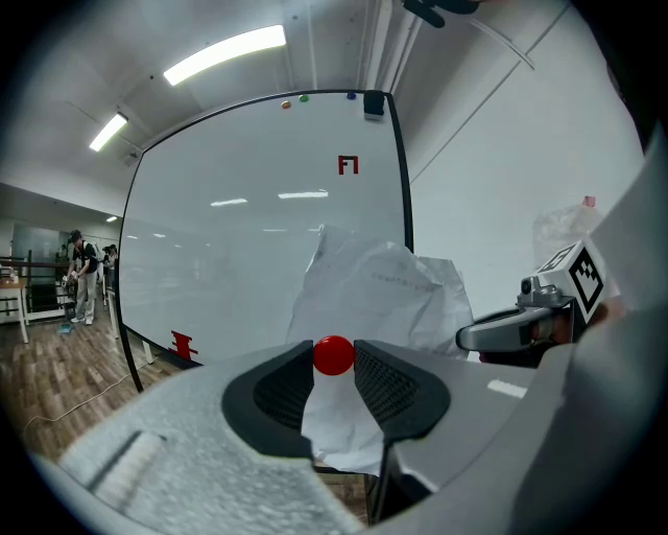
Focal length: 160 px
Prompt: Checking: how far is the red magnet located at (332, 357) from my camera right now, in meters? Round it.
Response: 0.10 meters

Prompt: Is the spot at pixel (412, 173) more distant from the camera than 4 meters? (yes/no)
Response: no

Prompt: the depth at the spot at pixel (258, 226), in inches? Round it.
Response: 14 inches

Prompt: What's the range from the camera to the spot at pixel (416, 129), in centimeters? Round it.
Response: 132 centimeters

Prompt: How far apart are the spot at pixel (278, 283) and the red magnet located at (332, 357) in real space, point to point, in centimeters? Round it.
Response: 28 centimeters

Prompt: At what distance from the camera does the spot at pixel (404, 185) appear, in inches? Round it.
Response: 14 inches

